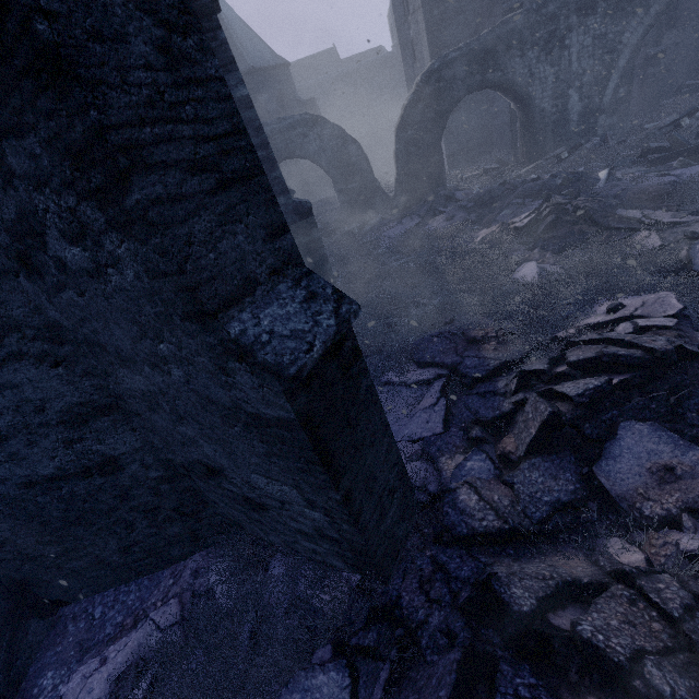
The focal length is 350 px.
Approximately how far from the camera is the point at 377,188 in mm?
12477

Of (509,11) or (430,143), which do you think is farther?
(509,11)

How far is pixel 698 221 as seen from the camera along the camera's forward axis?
191 inches

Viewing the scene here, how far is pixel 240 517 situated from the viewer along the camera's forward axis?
2.86m

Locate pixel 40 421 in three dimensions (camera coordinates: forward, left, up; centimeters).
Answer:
(246, 217, -50)

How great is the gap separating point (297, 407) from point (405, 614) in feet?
4.89

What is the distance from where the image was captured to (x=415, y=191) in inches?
460

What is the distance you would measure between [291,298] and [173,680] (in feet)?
8.13

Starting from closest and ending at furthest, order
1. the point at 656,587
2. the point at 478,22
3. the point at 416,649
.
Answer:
the point at 656,587 < the point at 416,649 < the point at 478,22

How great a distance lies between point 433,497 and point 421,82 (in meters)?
11.8

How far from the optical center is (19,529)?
287cm

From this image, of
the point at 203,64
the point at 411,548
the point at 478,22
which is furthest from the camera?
the point at 478,22

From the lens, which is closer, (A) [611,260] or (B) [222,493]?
(B) [222,493]

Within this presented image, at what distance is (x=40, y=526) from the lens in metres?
2.90

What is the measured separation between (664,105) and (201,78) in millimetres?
19907

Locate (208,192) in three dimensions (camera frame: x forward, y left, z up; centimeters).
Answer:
(138, 56, 62)

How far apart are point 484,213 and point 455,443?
24.9 feet

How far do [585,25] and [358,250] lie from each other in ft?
30.6

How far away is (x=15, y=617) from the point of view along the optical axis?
3025 mm

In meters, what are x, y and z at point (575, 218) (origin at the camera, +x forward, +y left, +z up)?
(6.14, -3.96, 2.29)

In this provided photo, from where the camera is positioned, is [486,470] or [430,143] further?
[430,143]

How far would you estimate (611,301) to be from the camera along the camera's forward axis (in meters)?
4.22

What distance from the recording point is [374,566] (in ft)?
7.11
